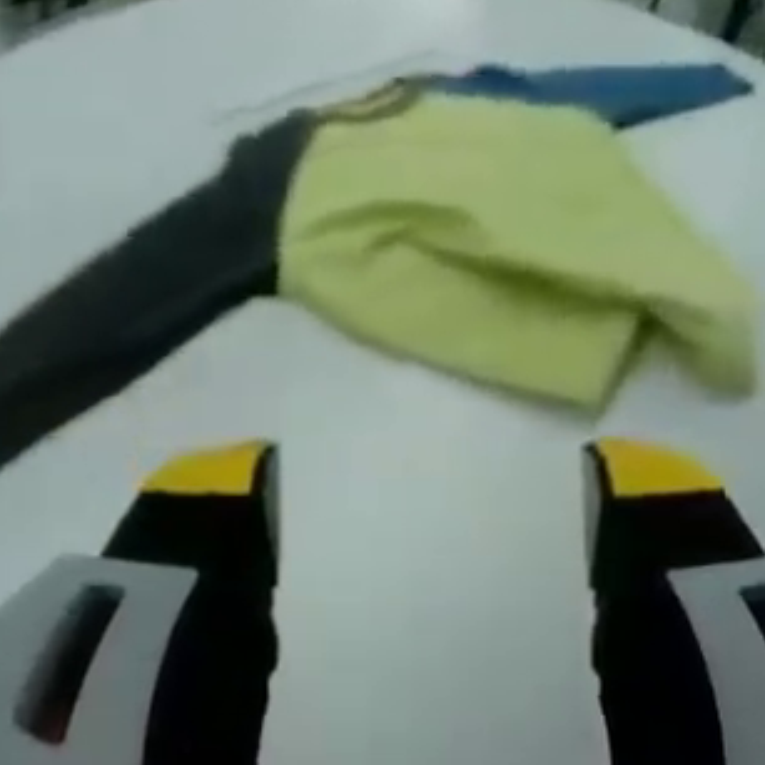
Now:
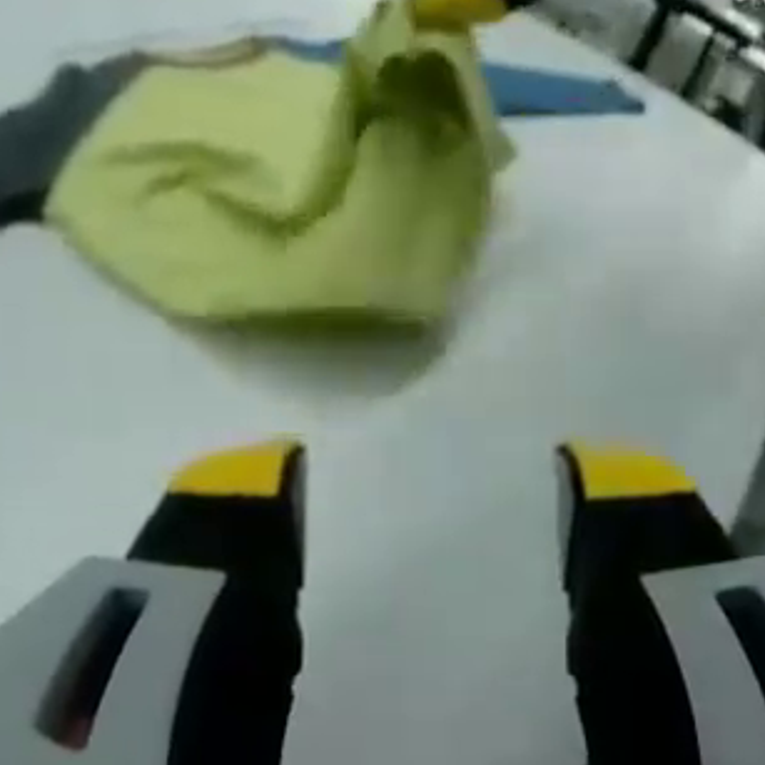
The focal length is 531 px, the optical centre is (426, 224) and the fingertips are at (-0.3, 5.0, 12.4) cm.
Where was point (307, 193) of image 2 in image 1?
[516, 234]
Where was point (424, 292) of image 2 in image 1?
[635, 311]
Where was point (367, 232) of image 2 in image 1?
[588, 269]
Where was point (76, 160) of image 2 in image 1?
[290, 232]
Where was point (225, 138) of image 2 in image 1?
[421, 190]
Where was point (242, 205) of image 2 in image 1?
[463, 255]
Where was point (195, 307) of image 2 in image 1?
[459, 360]
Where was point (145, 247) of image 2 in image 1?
[391, 308]
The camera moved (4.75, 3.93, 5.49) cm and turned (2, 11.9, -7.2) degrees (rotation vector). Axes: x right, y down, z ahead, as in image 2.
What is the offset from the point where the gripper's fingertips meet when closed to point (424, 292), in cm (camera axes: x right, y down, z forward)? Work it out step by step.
Same point in image 1: (635, 311)
Lens distortion: too large to triangulate
Depth by eye ≈ 23.4 cm
Right of the camera = (x - centre x) * depth / focal length = (424 - 426) * 23.4 / 531 = -0.1 cm
Down from the camera = (y - centre y) * depth / focal length = (292 - 224) * 23.4 / 531 = 3.0 cm
Offset = (right, down, depth) - fingertips = (-0.1, 3.0, 23.4) - (-0.3, 5.0, 12.4) = (0.2, -2.0, 11.0) cm
Would closing now pinch that exact spot? no
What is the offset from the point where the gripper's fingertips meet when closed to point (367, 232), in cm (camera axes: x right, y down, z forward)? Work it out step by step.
Same point in image 1: (588, 269)
Lens distortion: small
With the camera's turn undone = (588, 269) rotated by (-2, -11.9, 7.2) degrees = (466, 298)
Disparity in x = 466 - 367 = 99 px
Pixels from centre = 466 - 426 = 40 px
Depth = (focal length * move right - pixels from centre * move ahead) / disparity = (531 * 4.75 - 40 * 5.49) / 99 = (2522.25 - 219.6) / 99 = 2302.65 / 99 = 23.3 cm
Right of the camera = (x - centre x) * depth / focal length = (367 - 426) * 23.3 / 531 = -2.6 cm
Down from the camera = (y - centre y) * depth / focal length = (232 - 224) * 23.3 / 531 = 0.4 cm
Offset = (right, down, depth) - fingertips = (-2.6, 0.4, 23.3) - (-0.3, 5.0, 12.4) = (-2.3, -4.6, 10.9) cm
Would closing now pinch that exact spot? no
